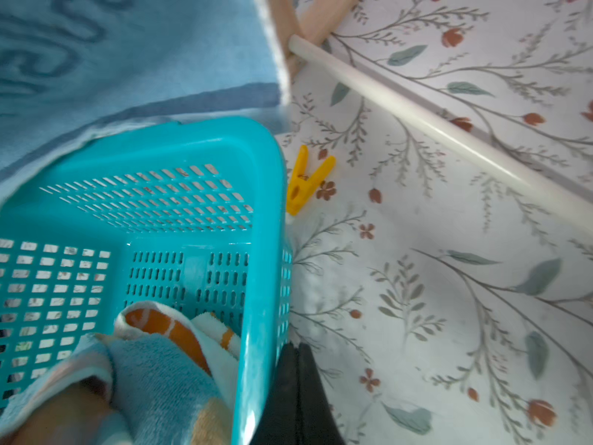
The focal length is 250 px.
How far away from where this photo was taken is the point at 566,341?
5.40 inches

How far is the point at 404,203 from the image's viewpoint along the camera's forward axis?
18.2 cm

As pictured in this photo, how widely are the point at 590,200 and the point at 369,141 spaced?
0.14 metres

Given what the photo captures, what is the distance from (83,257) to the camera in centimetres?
22.5

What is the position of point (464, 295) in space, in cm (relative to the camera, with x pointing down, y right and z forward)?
(4.3, 10.6, 15.8)

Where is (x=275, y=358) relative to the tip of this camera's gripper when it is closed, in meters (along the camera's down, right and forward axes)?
(-0.007, -0.007, -0.012)

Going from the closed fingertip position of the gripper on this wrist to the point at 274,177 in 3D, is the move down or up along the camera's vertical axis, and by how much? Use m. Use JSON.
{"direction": "up", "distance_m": 0.066}

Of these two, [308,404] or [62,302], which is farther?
[62,302]

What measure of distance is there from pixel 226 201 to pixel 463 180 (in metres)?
0.16

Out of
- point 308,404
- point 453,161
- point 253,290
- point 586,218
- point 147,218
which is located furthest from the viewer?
point 147,218

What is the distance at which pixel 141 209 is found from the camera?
0.19m

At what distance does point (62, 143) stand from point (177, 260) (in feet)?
0.39

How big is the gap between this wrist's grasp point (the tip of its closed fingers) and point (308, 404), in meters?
0.03

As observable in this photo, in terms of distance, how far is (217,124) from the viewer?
109 mm

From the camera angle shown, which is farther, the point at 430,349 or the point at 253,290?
the point at 430,349

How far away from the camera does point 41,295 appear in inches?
7.88

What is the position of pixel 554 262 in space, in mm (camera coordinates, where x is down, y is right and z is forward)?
(22, 151, 146)

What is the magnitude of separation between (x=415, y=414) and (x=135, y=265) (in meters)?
0.26

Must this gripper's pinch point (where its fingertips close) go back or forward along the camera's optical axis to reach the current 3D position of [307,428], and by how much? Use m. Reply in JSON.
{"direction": "back", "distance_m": 0.036}

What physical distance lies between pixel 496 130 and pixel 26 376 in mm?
388

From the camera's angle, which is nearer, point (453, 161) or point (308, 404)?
point (308, 404)

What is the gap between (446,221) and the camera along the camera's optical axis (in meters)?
0.17

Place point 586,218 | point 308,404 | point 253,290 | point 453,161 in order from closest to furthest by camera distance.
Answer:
point 308,404, point 253,290, point 586,218, point 453,161

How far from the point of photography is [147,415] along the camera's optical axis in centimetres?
12.0

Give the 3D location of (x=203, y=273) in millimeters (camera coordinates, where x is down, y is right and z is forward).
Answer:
(40, -78, 211)

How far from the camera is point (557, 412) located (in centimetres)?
13.3

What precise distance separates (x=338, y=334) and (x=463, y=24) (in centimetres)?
24.5
